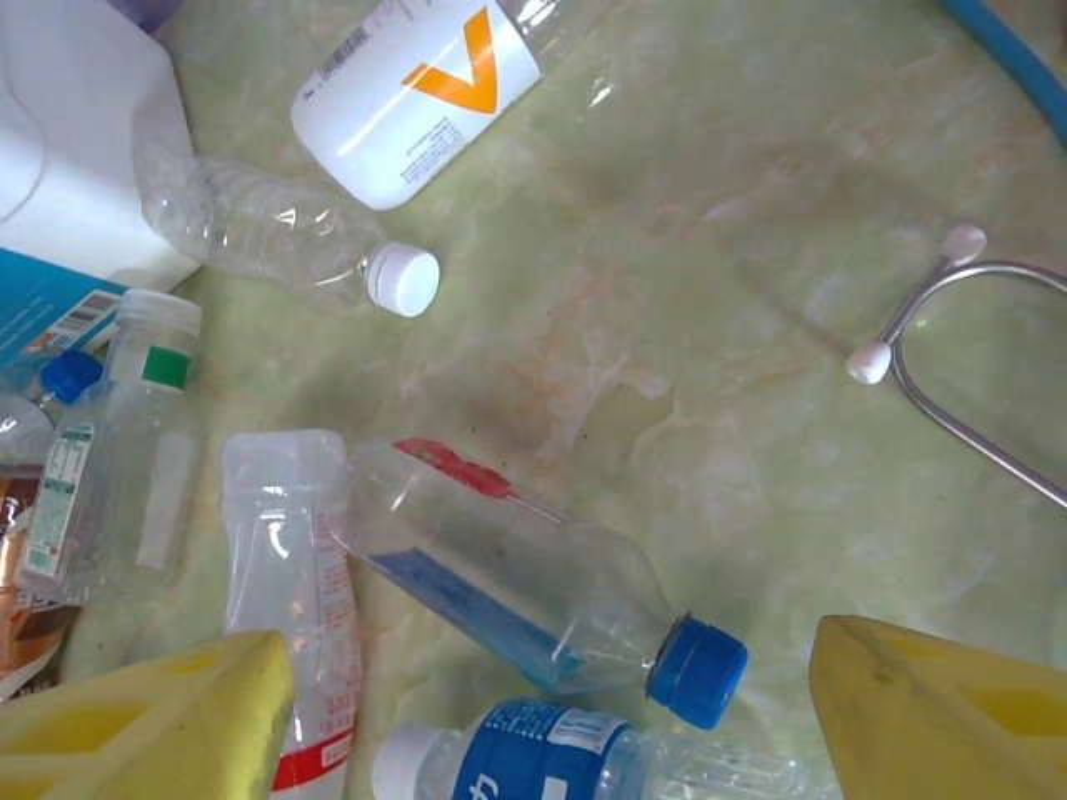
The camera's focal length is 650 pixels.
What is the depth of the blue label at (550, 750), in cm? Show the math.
Real span: about 4.6 cm
Edges: (467, 750), (609, 750)
Apparent span = 609 - 467 = 142 px
Depth = focal length * real span / apparent span = 650 * 4.6 / 142 = 21.1 cm
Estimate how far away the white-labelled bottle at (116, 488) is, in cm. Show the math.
Real span: about 15.8 cm
Edges: (89, 598), (165, 295)
Apparent span = sqrt((165 - 89)^2 + (598 - 295)^2) = 312 px
Depth = focal length * real span / apparent span = 650 * 15.8 / 312 = 32.9 cm
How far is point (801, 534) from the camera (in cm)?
23.1
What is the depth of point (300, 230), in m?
0.32
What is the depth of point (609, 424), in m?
0.27
